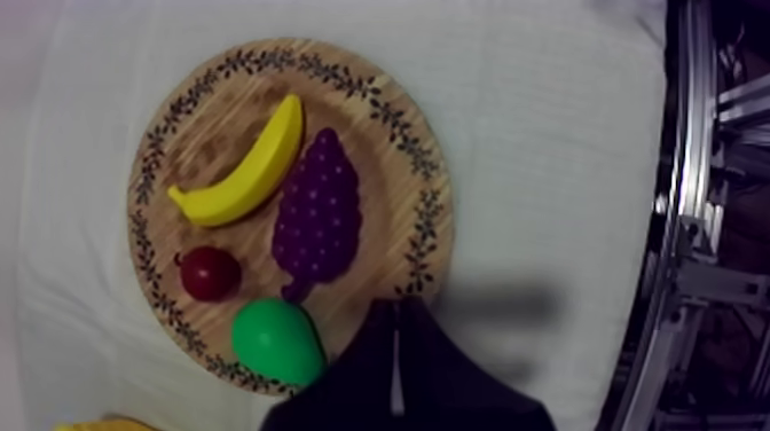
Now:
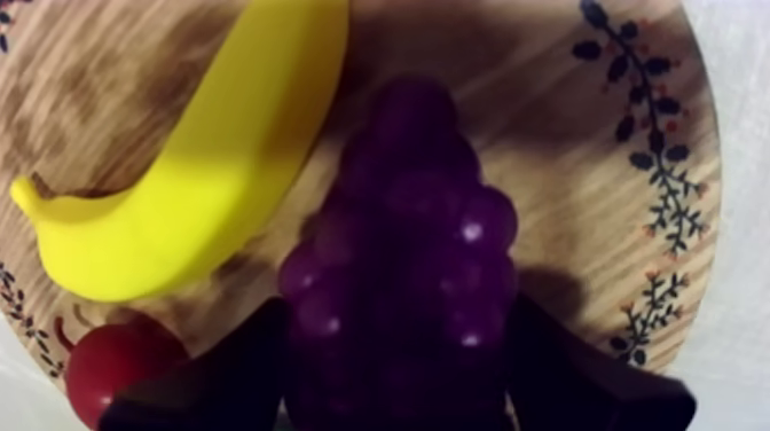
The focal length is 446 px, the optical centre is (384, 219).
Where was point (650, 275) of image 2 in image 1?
[420, 191]
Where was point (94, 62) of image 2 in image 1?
[216, 139]
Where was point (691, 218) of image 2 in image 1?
[429, 163]
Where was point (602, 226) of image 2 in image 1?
[393, 174]
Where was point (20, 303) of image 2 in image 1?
[149, 259]
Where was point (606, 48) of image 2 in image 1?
[380, 113]
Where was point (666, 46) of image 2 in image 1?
[401, 106]
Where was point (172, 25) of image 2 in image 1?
[247, 126]
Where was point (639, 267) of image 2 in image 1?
[414, 188]
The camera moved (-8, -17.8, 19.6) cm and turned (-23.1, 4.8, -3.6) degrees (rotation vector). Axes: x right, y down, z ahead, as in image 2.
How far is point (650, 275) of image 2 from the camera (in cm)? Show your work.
In image 1: (420, 191)
Lens distortion: too large to triangulate
Estimated depth ≈ 12.4 cm
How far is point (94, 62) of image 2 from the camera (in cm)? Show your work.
In image 1: (216, 139)
Lens distortion: too large to triangulate
Estimated depth ≈ 12.2 cm
